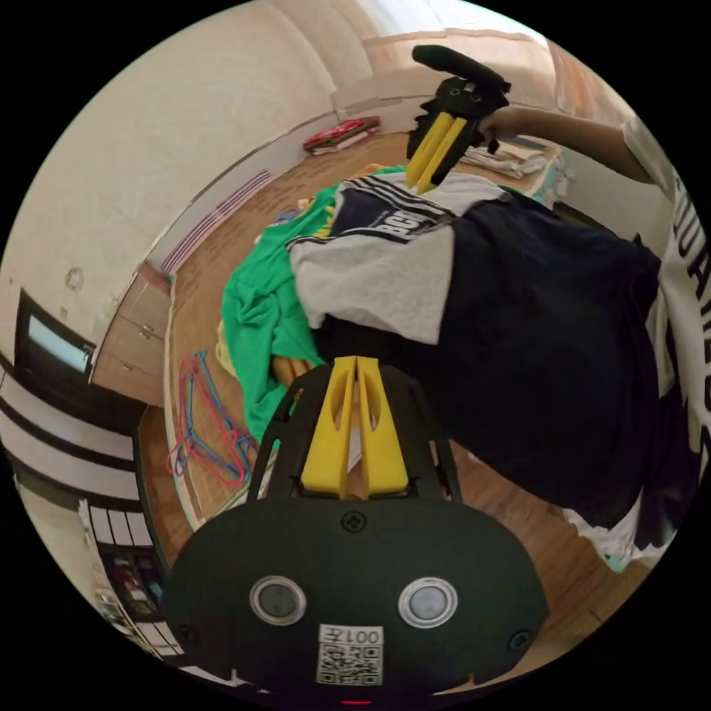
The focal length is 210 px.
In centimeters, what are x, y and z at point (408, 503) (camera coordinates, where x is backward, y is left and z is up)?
(-4.9, -1.4, -4.0)

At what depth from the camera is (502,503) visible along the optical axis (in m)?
0.557

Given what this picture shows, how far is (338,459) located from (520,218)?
18.50 inches

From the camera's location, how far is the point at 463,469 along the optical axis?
664 millimetres

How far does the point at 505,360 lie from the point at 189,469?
68.7 cm

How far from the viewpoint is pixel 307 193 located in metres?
0.813

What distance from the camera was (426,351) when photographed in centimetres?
23.8

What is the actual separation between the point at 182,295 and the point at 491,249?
1.458 meters

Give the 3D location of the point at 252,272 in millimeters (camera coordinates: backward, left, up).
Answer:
(-441, 261, 212)

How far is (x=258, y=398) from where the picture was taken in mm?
245

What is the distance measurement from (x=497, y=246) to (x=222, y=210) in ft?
6.757

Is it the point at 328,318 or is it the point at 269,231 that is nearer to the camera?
the point at 328,318

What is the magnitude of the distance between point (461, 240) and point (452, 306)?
0.129 metres

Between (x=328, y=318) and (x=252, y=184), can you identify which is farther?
(x=252, y=184)

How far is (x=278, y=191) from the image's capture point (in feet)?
3.546

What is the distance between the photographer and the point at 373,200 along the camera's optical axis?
0.399m

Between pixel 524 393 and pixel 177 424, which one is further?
pixel 177 424

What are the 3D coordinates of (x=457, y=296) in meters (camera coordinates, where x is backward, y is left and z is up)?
(-0.235, -0.121, 0.078)

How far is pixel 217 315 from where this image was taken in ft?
1.990

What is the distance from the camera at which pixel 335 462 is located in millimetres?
67

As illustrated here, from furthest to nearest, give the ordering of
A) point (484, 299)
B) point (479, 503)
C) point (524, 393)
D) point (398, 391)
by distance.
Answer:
point (479, 503) → point (484, 299) → point (524, 393) → point (398, 391)

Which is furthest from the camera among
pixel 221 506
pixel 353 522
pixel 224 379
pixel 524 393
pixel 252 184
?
pixel 252 184

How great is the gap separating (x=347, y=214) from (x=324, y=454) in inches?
19.33
